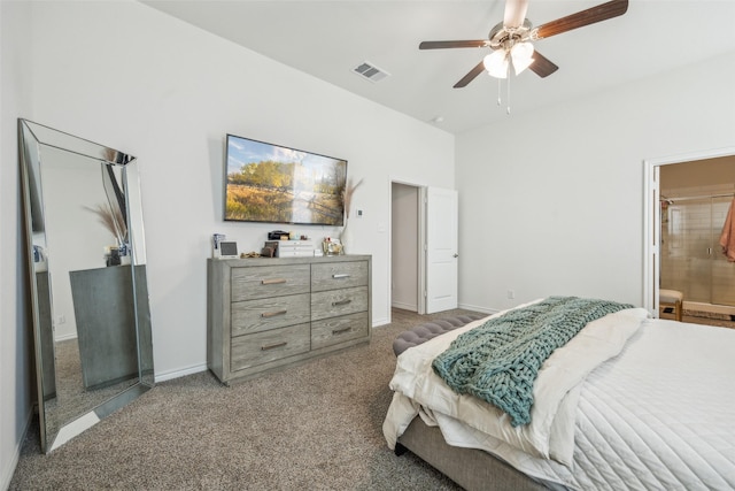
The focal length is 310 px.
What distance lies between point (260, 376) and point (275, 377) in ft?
0.40

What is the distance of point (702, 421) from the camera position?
91cm

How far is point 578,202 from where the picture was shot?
12.6 ft

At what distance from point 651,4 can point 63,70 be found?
422 centimetres

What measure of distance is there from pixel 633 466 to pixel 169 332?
285 cm

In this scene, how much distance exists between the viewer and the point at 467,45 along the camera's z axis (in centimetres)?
219

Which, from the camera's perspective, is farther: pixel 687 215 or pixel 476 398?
pixel 687 215

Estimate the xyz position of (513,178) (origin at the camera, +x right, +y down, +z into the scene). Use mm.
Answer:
(2114, -962, 4414)

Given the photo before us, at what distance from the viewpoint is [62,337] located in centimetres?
173

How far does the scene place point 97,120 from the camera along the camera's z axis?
7.12 ft

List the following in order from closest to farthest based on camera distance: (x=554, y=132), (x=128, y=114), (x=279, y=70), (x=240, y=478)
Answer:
(x=240, y=478), (x=128, y=114), (x=279, y=70), (x=554, y=132)

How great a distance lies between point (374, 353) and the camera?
3.00 m

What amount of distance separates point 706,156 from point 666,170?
2387mm

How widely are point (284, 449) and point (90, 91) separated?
268 centimetres

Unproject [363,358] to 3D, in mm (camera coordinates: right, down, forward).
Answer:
(-38, 1060, 2879)

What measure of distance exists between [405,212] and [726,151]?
11.4 ft

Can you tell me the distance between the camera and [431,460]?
141 centimetres

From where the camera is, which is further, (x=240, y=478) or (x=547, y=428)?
(x=240, y=478)

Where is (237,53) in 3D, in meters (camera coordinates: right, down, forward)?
(-1.20, -1.76, 2.80)

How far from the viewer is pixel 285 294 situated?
2.62 metres

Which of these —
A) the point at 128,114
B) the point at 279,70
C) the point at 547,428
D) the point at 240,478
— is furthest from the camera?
the point at 279,70

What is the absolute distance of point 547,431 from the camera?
1009 mm

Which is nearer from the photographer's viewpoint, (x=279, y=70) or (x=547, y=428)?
(x=547, y=428)
